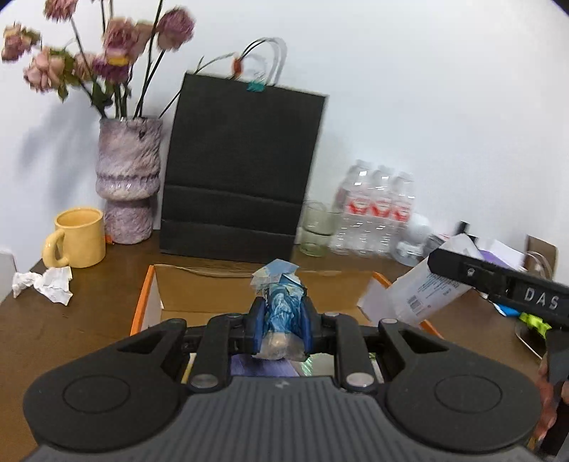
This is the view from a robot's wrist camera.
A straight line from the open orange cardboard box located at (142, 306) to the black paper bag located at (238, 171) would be twenty-nine centimetres long.
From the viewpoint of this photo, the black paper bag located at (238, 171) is forty-four centimetres away.
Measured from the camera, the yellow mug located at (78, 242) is thirty-four centimetres away.
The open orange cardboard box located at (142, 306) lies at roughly twenty-three centimetres from the camera.
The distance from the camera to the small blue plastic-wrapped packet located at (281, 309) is thirteen centimetres.
